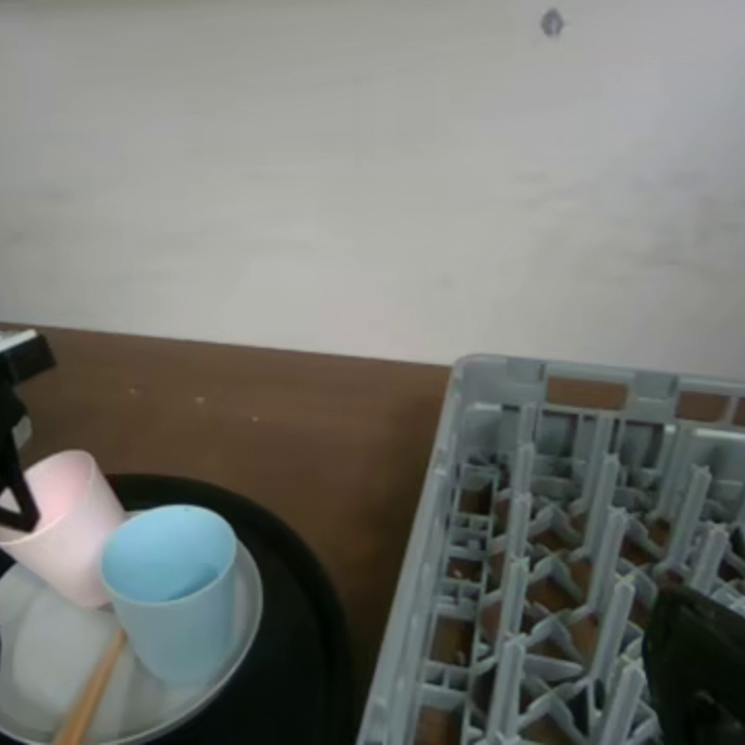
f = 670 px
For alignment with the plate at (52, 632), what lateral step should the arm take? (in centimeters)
It's 17.2 cm left.
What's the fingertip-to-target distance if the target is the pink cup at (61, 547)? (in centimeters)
The pink cup at (61, 547) is 35.5 cm away.
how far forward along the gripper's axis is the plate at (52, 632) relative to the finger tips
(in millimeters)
257 mm from the fingertips.
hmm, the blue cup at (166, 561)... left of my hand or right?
Left, no doubt.
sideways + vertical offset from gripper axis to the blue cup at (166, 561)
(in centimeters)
Shift 9.2 cm left and 21.2 cm down.
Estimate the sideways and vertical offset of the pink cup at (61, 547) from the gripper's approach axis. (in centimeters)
Go 15.4 cm left and 19.6 cm down.
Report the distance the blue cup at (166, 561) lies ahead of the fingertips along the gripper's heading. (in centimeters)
About 26.0 cm.
